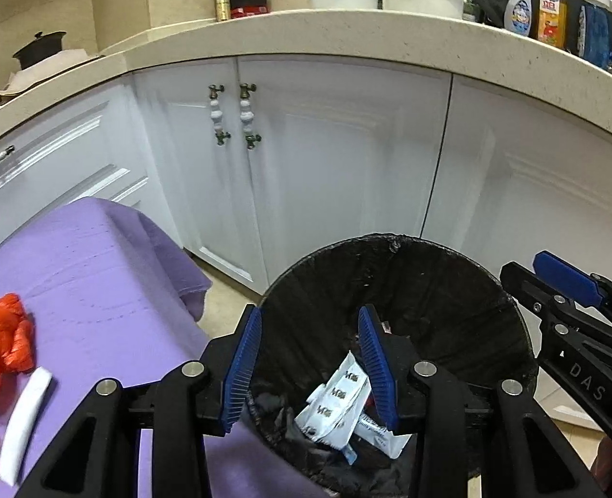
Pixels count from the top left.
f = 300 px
- Does the spot at 352,85 sit beyond the 15 cm mark from the camera? Answer in JSON.
- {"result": true}
- Looking at this photo, is the spot at 492,269 farther from the camera than the spot at 231,10? Answer in JSON.
- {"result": false}
- depth check: the spot at 148,35 vs the spot at 500,126, which is farther
Answer in JSON.
- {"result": "spot at 148,35"}
- I'm trying to figure out if the spot at 68,265 or the spot at 73,182 is closer to the camera. Which? Answer in JSON.
- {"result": "spot at 68,265"}
